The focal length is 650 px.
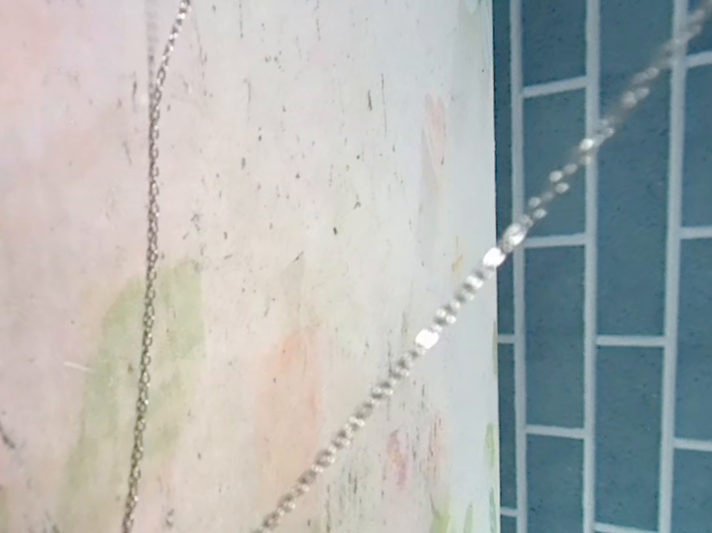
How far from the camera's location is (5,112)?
73 millimetres

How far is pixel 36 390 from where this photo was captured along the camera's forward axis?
76 millimetres

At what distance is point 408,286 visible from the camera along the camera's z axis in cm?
25.3

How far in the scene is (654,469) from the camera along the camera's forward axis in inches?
19.46

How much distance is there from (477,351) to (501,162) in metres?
0.151

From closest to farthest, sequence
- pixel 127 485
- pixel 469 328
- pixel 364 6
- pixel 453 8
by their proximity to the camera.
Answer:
pixel 127 485, pixel 364 6, pixel 453 8, pixel 469 328

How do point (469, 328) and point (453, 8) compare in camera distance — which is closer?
point (453, 8)

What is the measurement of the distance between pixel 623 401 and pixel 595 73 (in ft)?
0.637

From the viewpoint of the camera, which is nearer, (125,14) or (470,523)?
(125,14)

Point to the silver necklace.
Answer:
[151, 214]

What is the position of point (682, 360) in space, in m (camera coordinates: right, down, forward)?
(0.185, 0.057, 0.481)

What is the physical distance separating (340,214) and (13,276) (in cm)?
12.1

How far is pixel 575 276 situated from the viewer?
490 mm

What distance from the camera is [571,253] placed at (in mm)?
489

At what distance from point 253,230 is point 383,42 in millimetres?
109

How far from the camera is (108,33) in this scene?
94mm

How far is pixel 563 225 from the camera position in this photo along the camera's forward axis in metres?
0.487

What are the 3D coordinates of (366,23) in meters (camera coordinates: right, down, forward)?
(0.000, -0.066, 0.210)
